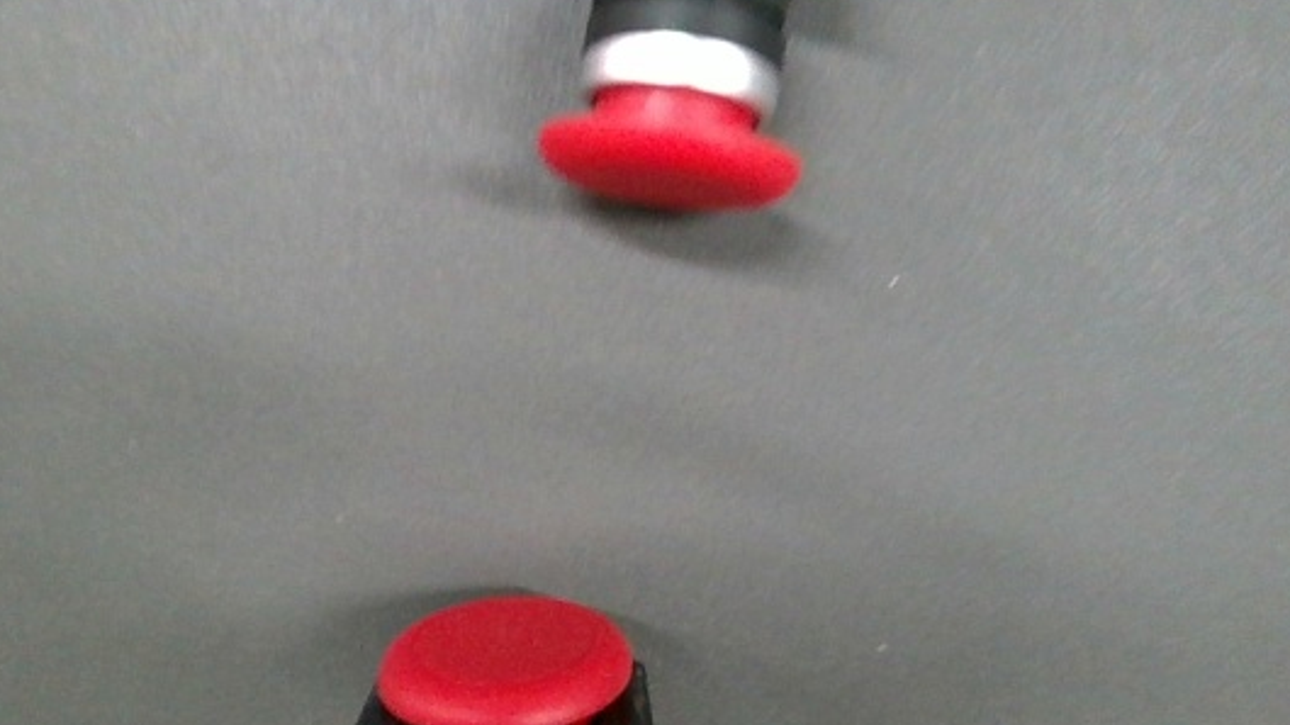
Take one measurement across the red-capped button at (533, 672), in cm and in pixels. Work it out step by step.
Actual span ~ 3.9 cm
Endpoints: (380, 672), (631, 672)
Apparent span = 631 - 380 = 251 px
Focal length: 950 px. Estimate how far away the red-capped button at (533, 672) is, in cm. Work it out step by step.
Depth = focal length * actual span / apparent span = 950 * 3.9 / 251 = 14.8 cm
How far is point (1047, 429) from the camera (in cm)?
16.3
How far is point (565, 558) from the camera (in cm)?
16.8
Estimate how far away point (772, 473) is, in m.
0.165
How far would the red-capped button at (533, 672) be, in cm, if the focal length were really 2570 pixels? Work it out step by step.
Depth = focal length * actual span / apparent span = 2570 * 3.9 / 251 = 39.9 cm
